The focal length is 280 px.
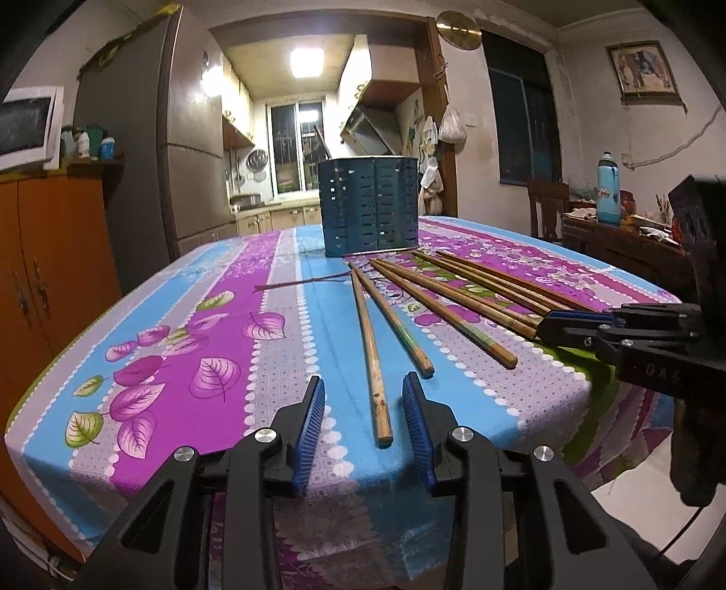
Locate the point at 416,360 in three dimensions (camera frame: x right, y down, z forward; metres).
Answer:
(0.031, 0.029, 0.153)

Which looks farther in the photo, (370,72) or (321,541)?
(370,72)

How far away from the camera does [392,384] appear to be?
138 millimetres

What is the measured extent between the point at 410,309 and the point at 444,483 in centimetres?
16.5

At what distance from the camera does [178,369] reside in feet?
0.515

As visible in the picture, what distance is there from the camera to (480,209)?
5.306 ft

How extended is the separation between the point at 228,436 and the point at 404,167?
0.377 metres

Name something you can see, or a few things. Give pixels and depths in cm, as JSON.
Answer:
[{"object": "floral purple-and-blue cloth", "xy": [281, 290], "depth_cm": 28.0}, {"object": "wooden chopsticks", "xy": [372, 354], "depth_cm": 15.7}]

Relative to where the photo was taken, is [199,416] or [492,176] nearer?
[199,416]

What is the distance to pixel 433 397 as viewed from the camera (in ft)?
0.414

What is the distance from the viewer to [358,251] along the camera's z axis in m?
0.396

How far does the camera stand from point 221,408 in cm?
12.4

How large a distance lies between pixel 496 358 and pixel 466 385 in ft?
0.105

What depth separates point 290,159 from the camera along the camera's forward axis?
3279 mm

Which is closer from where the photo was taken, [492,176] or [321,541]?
[321,541]

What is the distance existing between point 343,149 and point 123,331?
370.0 cm

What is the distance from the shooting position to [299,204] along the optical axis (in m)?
3.052

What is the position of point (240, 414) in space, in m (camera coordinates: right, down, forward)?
(-0.059, 0.051, 0.121)
